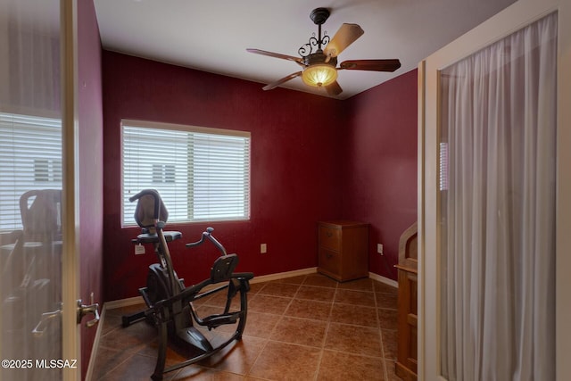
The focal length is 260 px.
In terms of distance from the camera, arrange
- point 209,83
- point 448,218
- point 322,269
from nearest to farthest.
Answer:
point 448,218, point 209,83, point 322,269

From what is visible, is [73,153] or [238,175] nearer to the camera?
[73,153]

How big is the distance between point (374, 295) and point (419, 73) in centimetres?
256

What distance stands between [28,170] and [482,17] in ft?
9.91

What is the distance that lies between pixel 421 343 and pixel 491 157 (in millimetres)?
1042

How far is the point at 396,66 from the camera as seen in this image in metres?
2.00

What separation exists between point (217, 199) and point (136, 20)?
1.96 meters

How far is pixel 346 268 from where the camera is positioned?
3.55m

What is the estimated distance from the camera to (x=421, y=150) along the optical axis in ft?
4.65

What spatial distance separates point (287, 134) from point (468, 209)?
9.34 ft

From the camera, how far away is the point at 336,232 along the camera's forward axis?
361 centimetres

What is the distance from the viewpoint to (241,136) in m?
3.44

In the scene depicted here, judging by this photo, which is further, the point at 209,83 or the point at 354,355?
the point at 209,83

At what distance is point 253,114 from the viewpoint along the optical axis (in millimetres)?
3508

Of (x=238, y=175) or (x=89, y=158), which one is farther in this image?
(x=238, y=175)

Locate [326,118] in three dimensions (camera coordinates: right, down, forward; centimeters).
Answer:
(64, -114, 410)

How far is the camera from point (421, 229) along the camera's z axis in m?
1.42

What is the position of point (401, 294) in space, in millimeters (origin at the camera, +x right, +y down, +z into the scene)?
(763, 678, 1700)

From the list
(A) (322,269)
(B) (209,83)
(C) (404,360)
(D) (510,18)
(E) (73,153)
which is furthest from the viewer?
(A) (322,269)

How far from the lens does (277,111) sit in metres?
3.69

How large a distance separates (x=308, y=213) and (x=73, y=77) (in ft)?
11.1

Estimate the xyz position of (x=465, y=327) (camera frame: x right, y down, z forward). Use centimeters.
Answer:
(84, 64, 121)

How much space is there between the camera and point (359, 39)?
250cm
